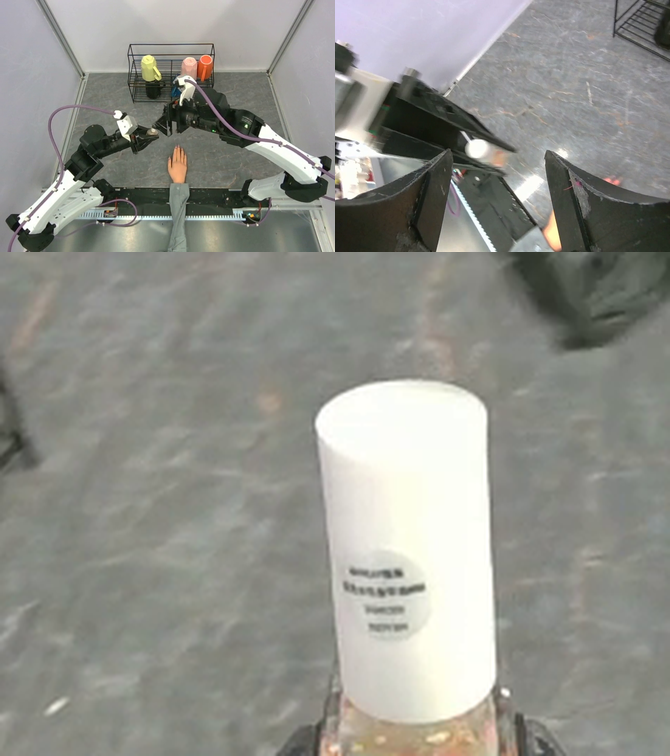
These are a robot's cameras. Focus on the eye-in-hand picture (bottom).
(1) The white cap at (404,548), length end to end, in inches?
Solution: I make the white cap at (404,548) about 1.3 in.
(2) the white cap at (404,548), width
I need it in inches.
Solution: Somewhere near 0.6 in.
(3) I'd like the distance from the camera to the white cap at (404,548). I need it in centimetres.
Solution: The white cap at (404,548) sits about 10.2 cm away.
